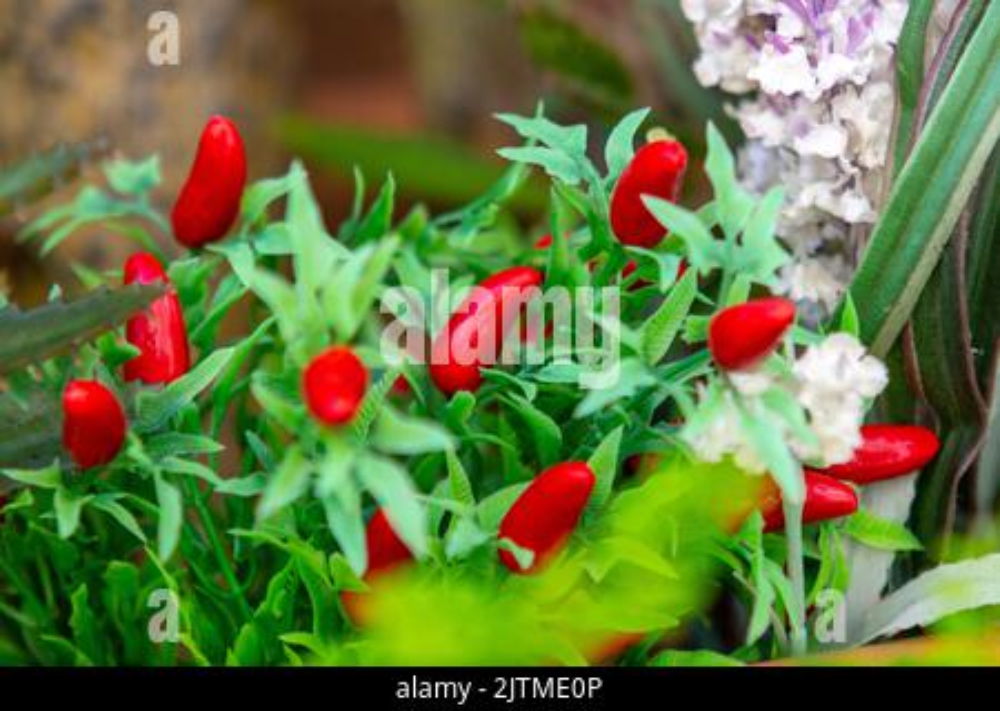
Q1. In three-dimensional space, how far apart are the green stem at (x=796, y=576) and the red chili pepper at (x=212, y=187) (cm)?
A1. ~18.2 cm

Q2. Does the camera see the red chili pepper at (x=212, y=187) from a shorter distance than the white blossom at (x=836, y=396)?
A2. No

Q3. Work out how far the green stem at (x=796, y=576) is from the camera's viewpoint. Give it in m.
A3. ~0.536 m

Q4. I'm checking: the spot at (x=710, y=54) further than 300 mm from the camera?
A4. Yes

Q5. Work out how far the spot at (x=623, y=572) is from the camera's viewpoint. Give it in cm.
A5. ~54.7 cm

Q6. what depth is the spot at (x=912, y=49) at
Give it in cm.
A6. ~57.7 cm

